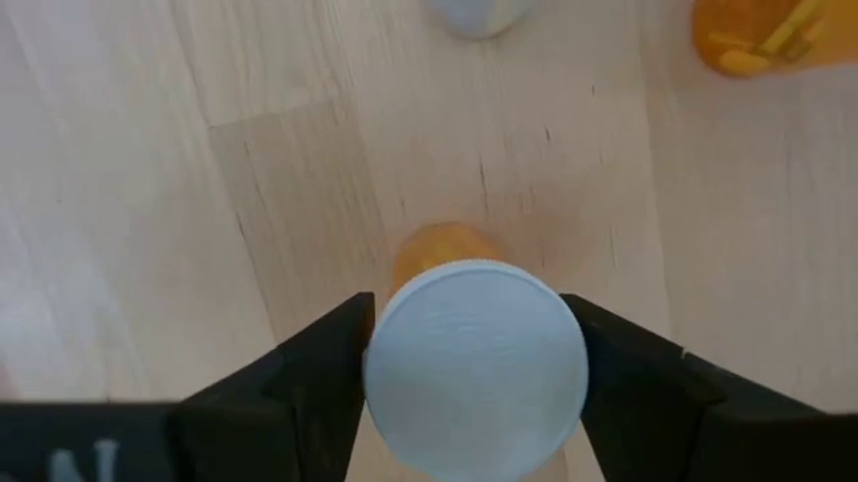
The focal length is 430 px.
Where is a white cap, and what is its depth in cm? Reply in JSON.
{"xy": [475, 370], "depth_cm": 8.0}
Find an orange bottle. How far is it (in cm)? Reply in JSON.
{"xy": [760, 38], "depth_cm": 12.9}
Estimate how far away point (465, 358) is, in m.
0.08
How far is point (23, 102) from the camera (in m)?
0.13
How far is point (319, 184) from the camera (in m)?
0.14
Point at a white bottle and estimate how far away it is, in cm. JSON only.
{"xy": [480, 19], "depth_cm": 13.4}
